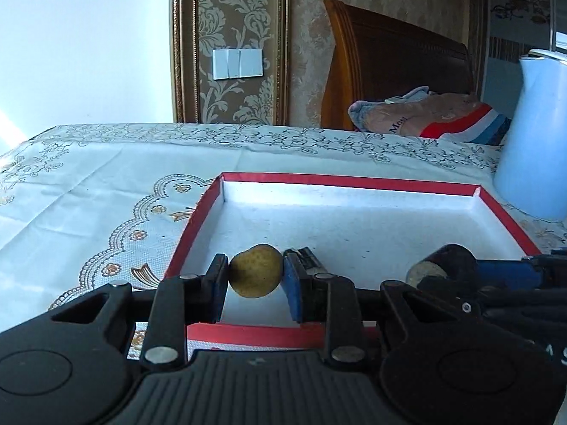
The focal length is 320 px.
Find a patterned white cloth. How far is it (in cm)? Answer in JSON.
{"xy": [80, 208], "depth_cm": 33.2}
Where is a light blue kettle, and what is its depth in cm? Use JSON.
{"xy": [525, 177], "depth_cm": 32.8}
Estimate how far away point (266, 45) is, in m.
0.95
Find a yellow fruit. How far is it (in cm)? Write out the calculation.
Location: (255, 271)
Edges: (255, 245), (255, 297)
Size in the image = 297 - 245 = 52 px
Physical size ~ 2.5 cm
Depth = focal length * physical size / size in the image = 320 * 2.5 / 52 = 15.4 cm
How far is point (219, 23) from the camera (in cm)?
82.8
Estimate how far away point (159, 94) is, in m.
0.83
